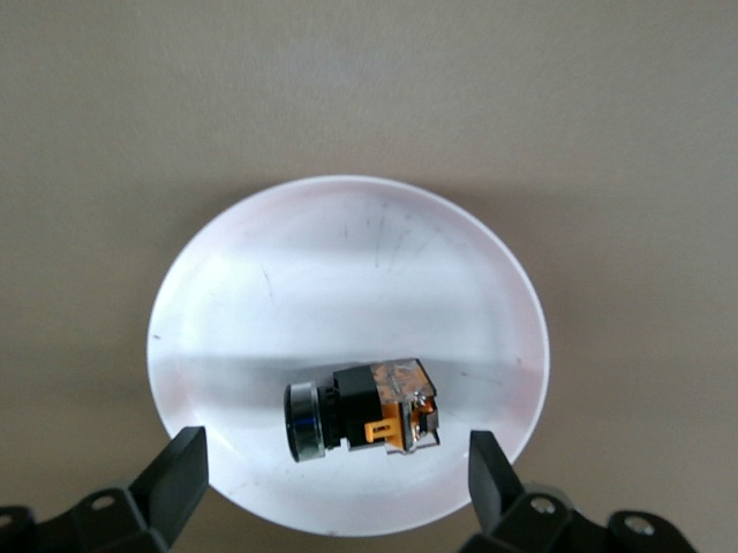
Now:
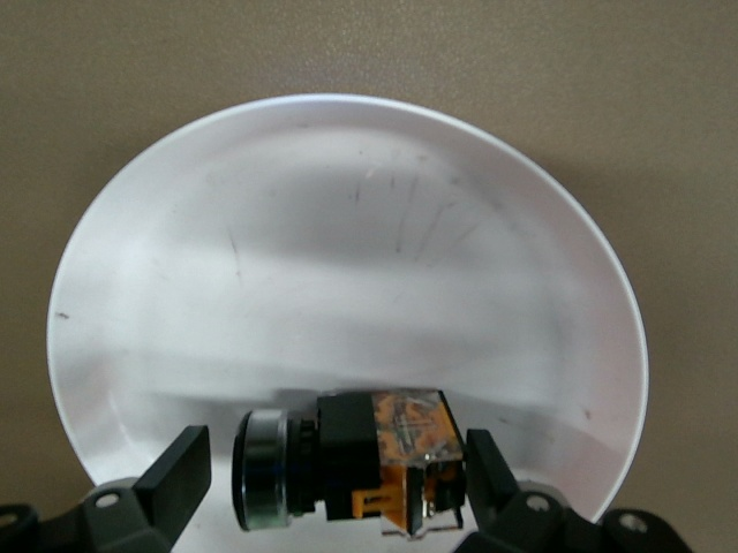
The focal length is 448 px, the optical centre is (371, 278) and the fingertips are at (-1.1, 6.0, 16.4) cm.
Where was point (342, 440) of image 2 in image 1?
[354, 393]
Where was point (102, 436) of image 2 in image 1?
[183, 420]
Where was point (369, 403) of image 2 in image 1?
[369, 371]
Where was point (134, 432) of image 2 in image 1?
[204, 415]
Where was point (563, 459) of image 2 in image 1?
[507, 394]
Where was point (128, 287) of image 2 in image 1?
[195, 313]
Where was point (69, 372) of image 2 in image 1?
[161, 375]
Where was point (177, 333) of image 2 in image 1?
[230, 341]
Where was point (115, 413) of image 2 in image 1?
[191, 401]
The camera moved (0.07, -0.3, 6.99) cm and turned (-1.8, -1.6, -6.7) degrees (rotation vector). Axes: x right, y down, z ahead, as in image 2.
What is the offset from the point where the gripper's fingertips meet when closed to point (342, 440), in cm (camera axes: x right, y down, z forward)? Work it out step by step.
Match in image 1: (354, 393)
Lens distortion: small
Corrected for the turn = (354, 393) rotated by (1.8, 1.6, 6.7) degrees = (354, 376)
Parallax in y = 376 - 440 = -64 px
Pixels from centre = 376 - 278 = 98 px
Depth = (focal length * move down - pixels from centre * move ahead) / parallax = (448 * (-0.3) - 98 * 6.99) / (-64) = (-134.4 - 685.02) / (-64) = -819.42 / (-64) = 12.8 cm
Right of the camera = (x - centre x) * depth / focal length = (342 - 371) * 12.8 / 448 = -0.8 cm
Down from the camera = (y - centre y) * depth / focal length = (440 - 278) * 12.8 / 448 = 4.6 cm
Offset = (right, down, depth) - fingertips = (-0.8, 4.6, 12.8) - (-1.1, 6.0, 16.4) = (0.3, -1.4, -3.6) cm
Between the fingers? maybe
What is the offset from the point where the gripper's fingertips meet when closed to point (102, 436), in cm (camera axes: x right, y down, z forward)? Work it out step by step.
Match in image 1: (183, 420)
Lens distortion: small
Corrected for the turn = (183, 420) rotated by (1.8, 1.6, 6.7) degrees = (185, 382)
Parallax in x = 185 - 102 = 83 px
Pixels from centre = 185 - 371 = -186 px
Depth = (focal length * move right - pixels from centre * move ahead) / parallax = (448 * 0.07 - (-186) * 6.99) / 83 = (31.36 - (-1300.14)) / 83 = 1331.5 / 83 = 16.0 cm
Right of the camera ≈ -9.8 cm
Down from the camera ≈ 5.7 cm
Offset = (right, down, depth) - fingertips = (-9.8, 5.7, 16.0) - (-1.1, 6.0, 16.4) = (-8.7, -0.3, -0.4) cm
Between the fingers? no
